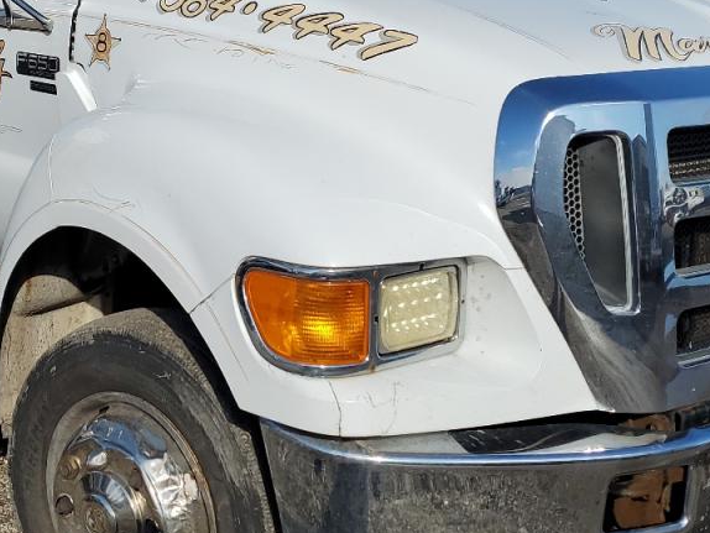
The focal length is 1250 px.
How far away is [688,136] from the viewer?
8.44ft

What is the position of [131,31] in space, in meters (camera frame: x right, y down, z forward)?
(-0.57, -0.60, 3.14)

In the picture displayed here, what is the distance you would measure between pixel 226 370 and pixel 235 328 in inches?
3.9

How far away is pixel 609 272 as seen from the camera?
8.09 feet

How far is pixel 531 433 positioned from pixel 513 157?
545 millimetres

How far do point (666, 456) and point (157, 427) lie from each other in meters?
1.08

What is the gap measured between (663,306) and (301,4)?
106 centimetres

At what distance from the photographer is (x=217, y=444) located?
2.65 m

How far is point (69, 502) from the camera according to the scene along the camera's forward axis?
3007 millimetres

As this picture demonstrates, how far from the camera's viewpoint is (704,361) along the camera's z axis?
2580 mm

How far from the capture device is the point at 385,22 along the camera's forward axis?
109 inches

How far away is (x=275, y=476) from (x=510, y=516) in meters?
0.46

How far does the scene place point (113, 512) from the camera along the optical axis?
9.39ft

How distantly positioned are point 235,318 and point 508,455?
1.94 ft

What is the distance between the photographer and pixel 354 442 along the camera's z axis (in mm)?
2454

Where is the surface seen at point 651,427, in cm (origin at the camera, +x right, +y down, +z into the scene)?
(58, 31, 255)

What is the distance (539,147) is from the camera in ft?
7.96

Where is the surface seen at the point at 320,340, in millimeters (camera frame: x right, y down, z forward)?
(-67, 142, 2424)
